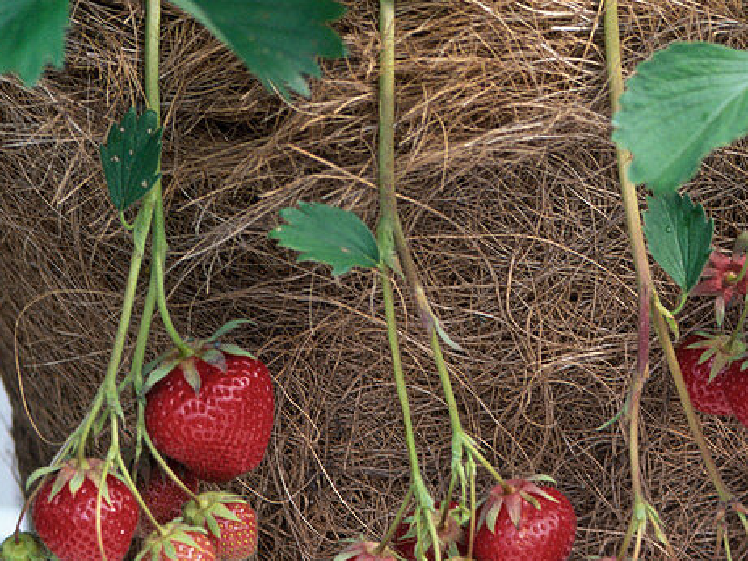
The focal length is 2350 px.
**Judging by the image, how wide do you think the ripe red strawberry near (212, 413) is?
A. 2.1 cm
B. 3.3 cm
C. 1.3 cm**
B

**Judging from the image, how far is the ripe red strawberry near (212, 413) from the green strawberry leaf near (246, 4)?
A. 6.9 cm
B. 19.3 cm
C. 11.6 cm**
C

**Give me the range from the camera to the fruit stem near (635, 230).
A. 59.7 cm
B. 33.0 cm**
A

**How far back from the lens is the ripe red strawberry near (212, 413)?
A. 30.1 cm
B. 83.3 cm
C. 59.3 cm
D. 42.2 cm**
C

